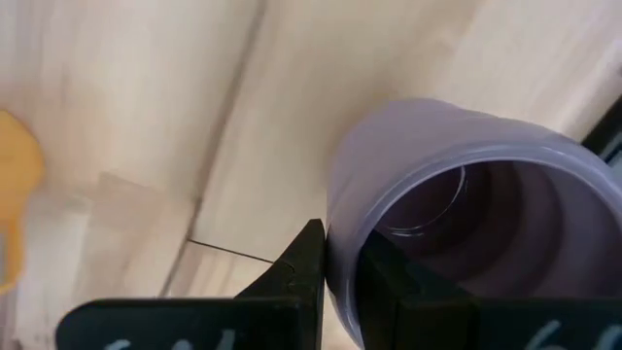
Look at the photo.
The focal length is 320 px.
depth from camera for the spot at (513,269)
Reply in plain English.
The photo places the spot at (513,269) at a depth of 12.6 cm.
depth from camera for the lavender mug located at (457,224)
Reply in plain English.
The photo places the lavender mug located at (457,224) at a depth of 15.4 cm.
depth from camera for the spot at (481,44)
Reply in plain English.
The photo places the spot at (481,44) at a depth of 17.7 cm.
